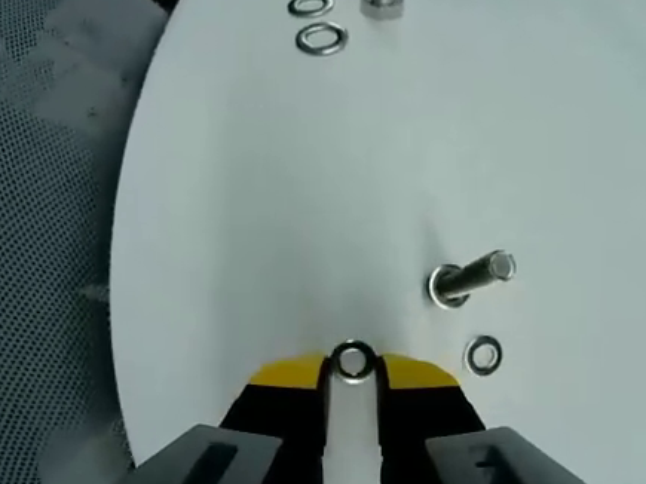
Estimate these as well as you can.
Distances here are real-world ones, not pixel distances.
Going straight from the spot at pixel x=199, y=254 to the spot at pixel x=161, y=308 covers 3.6 cm.
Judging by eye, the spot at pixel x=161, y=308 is 14.7 cm from the camera.
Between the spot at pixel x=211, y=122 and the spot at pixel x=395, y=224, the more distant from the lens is the spot at pixel x=211, y=122.
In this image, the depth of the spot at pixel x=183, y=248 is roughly 15.4 cm.
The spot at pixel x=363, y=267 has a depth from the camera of 14.5 cm.
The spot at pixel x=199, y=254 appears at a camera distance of 15.3 cm.
